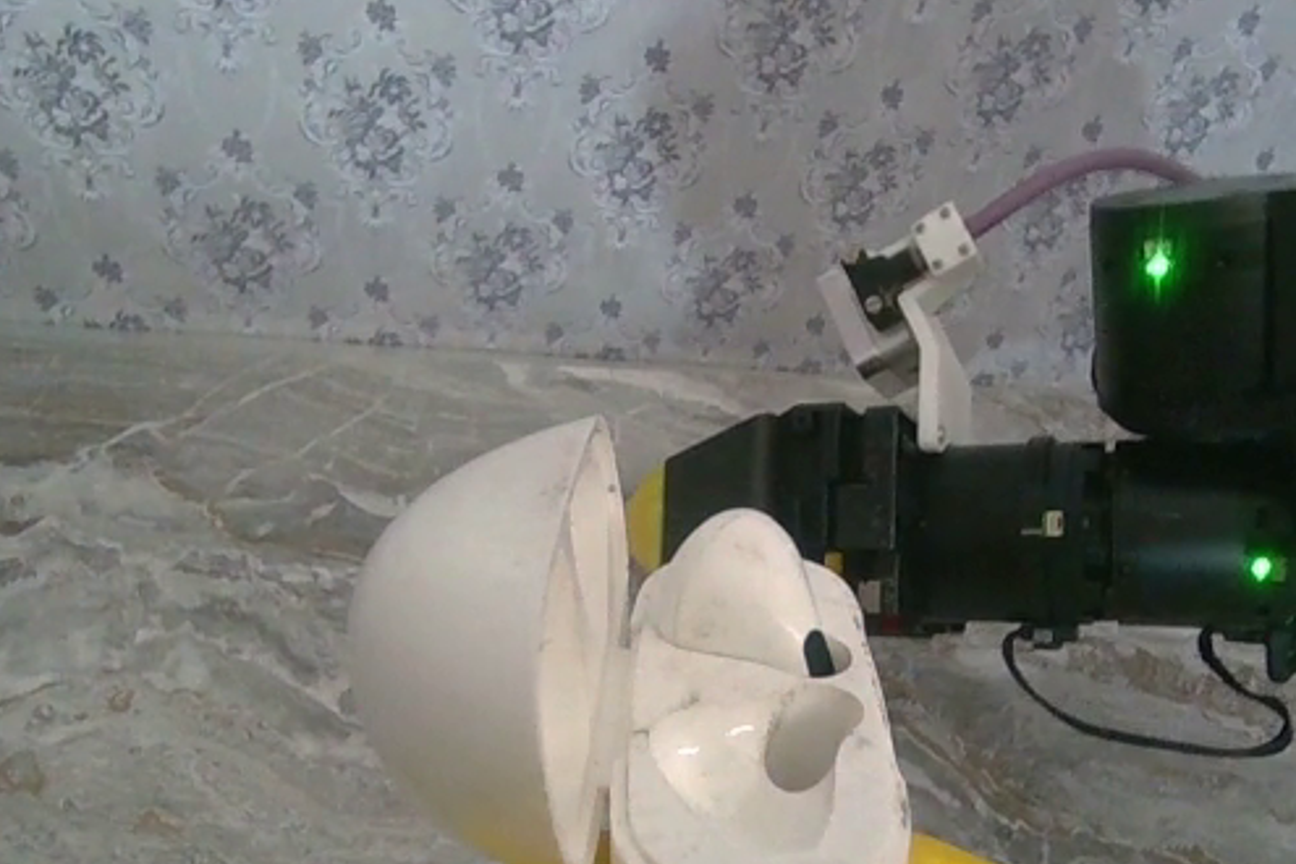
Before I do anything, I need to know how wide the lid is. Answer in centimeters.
2 cm
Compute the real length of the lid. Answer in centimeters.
3 cm
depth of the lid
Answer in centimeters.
7 cm
